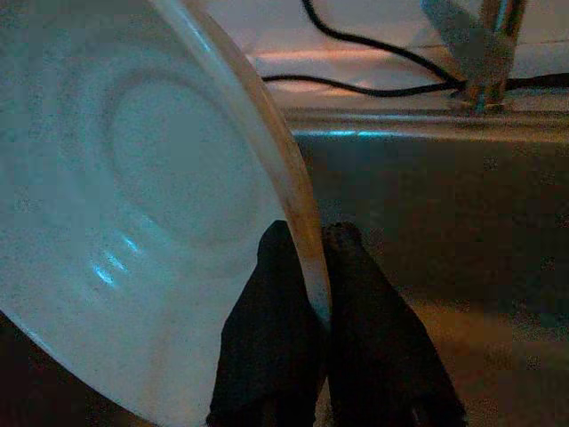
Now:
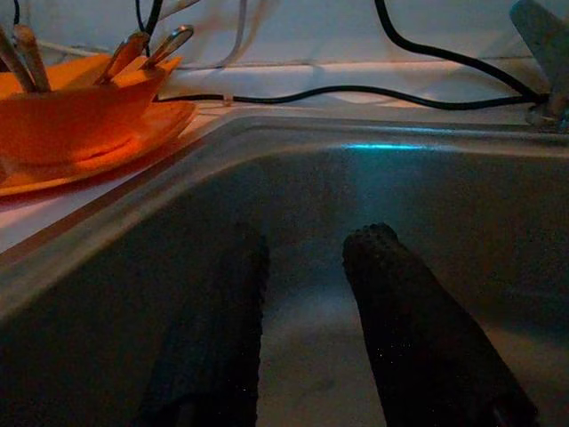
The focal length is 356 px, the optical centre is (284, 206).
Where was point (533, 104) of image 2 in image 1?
[455, 90]
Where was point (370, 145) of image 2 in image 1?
[302, 132]
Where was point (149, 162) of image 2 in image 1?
hidden
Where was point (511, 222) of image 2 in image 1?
[434, 201]
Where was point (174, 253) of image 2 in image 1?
hidden
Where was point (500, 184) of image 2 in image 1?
[421, 166]
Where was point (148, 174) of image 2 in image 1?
hidden
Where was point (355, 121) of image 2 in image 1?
[290, 109]
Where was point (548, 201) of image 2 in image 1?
[463, 180]
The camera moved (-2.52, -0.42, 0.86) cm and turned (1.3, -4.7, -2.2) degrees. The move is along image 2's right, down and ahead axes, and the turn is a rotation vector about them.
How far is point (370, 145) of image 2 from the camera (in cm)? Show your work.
Match in image 1: (302, 132)
Lens distortion: small
Without the rotation = (302, 132) rotated by (-1.3, 4.7, 2.2) degrees = (334, 141)
Shift in x = 334 - 370 = -36 px
Pixels from centre = 334 - 284 = 50 px
Depth = (focal length * move right - pixels from centre * move ahead) / shift = (356 * (-2.52) - 50 * 0.86) / (-36) = (-897.12 - 43) / (-36) = -940.12 / (-36) = 26.1 cm
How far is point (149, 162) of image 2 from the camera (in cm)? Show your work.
Match in image 1: hidden, so can't triangulate
Depth ~ 25.8 cm
